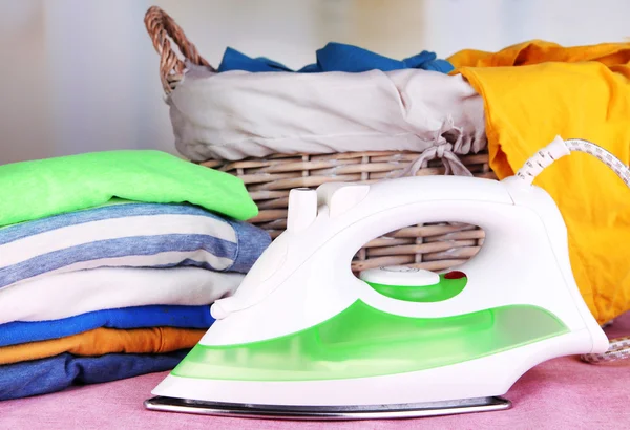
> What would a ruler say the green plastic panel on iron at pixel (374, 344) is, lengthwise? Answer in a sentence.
The longest side of the green plastic panel on iron at pixel (374, 344) is approximately 0.239 m.
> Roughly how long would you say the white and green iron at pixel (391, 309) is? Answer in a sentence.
A ruler laid along the white and green iron at pixel (391, 309) would read about 0.273 m.
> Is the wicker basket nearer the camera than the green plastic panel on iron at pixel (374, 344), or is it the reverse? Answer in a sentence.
In this photo, of the wicker basket and the green plastic panel on iron at pixel (374, 344), the one closer to the camera is the green plastic panel on iron.
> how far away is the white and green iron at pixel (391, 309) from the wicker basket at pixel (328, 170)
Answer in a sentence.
The distance separating the wicker basket at pixel (328, 170) and the white and green iron at pixel (391, 309) is roughly 0.214 m.
